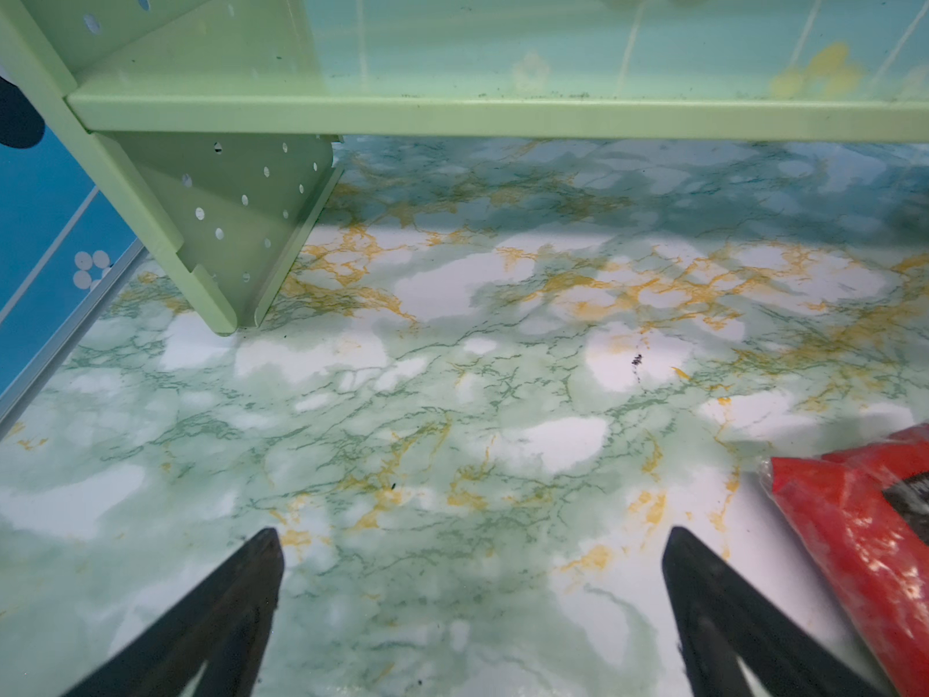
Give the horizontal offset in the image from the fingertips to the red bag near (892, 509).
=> 14.6 centimeters right
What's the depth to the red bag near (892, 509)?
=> 13.4 centimeters
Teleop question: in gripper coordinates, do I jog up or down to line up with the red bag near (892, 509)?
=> down
